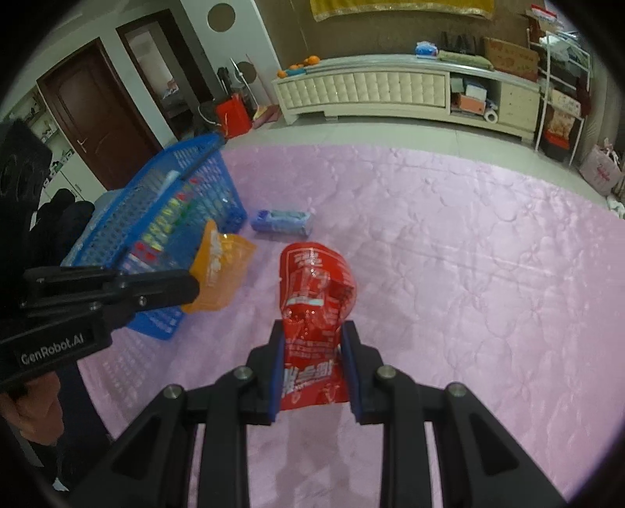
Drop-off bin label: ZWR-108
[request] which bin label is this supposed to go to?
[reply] It should go to ZWR-108.
[request] Find the depth of the glossy red snack packet at x=315, y=297. No need to be exact.
[reply] The distance between the camera and the glossy red snack packet at x=315, y=297 comes out to 101mm.
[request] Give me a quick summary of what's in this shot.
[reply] A gripper is holding a shiny packet over a pink quilted surface, with a blue plastic basket, a second gripper and household furniture around it.
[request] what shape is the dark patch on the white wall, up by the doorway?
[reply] It's round.
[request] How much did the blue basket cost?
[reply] Can't tell the price from a photo.
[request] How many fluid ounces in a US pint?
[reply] 16 US fluid ounces
